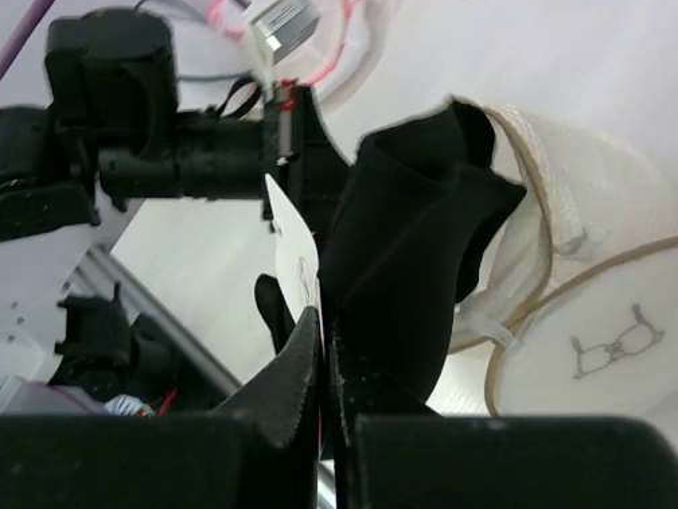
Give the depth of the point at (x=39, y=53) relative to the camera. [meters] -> The point at (x=39, y=53) sits about 0.659 meters away.
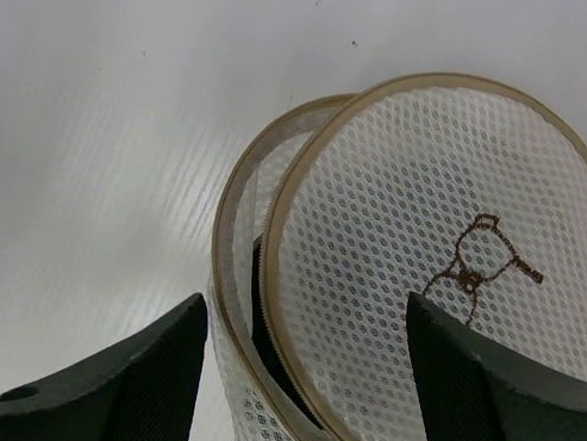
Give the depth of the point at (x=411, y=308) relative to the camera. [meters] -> The point at (x=411, y=308) sits about 0.142 meters away.
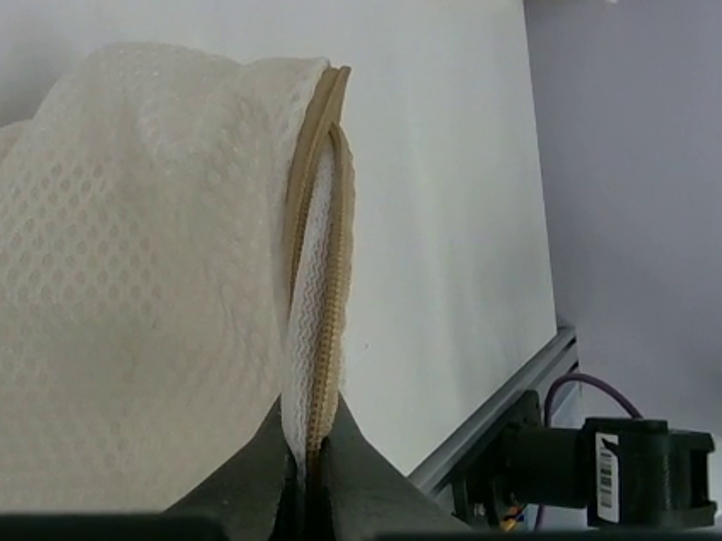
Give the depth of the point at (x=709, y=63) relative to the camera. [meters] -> The point at (x=709, y=63) sits about 0.716 meters away.
